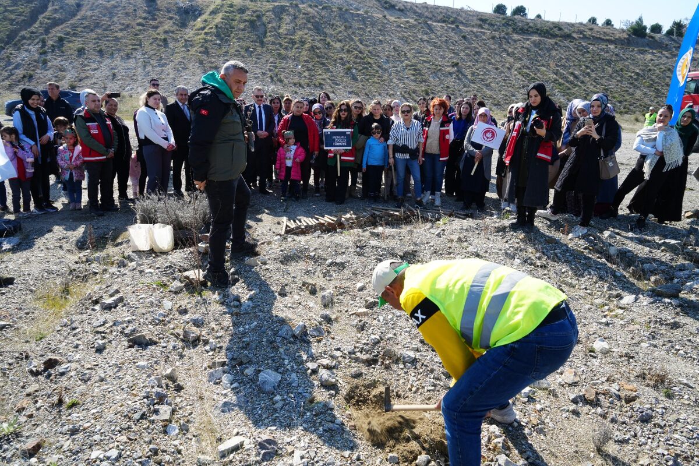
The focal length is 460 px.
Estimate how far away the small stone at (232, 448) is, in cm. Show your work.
Endpoints: (217, 453), (245, 438)
Actual span ≈ 19.7 cm
Span in the image = √((245 - 217)² + (453 - 438)²) = 32 px
Distance = focal length × actual span / span in the image = 460 × 19.7 / 32 = 283.2 cm
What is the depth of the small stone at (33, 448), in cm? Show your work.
Endpoints: (22, 454), (42, 440)
Actual span ≈ 14.7 cm
Span in the image = √((42 - 22)² + (454 - 440)²) = 24 px
Distance = focal length × actual span / span in the image = 460 × 14.7 / 24 = 281.8 cm
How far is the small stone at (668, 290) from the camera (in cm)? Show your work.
Endpoints: (651, 291), (682, 290)
Actual span ≈ 34.3 cm
Span in the image = √((682 - 651)² + (291 - 290)²) = 31 px
Distance = focal length × actual span / span in the image = 460 × 34.3 / 31 = 509.0 cm
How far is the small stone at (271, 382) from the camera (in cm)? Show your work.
Endpoints: (268, 369), (268, 393)
Actual span ≈ 18.3 cm
Span in the image = 393 - 369 = 24 px
Distance = focal length × actual span / span in the image = 460 × 18.3 / 24 = 350.8 cm
